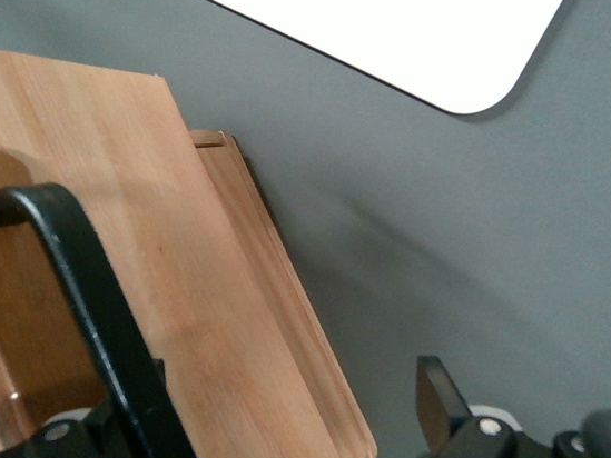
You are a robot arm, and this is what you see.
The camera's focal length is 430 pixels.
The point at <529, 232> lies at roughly 30.8 centimeters from the camera.
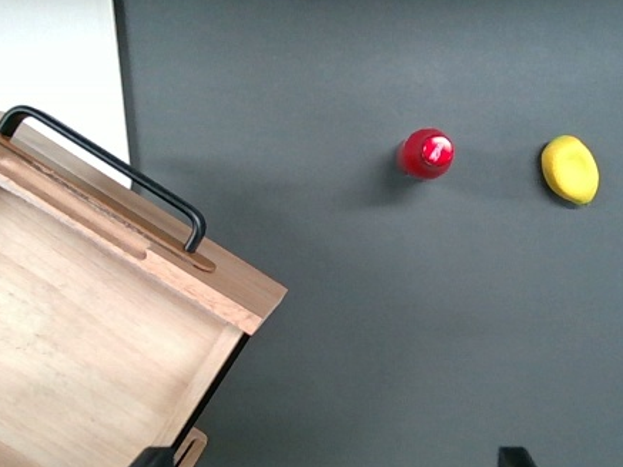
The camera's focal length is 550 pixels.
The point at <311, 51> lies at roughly 66.4 centimeters from the camera.
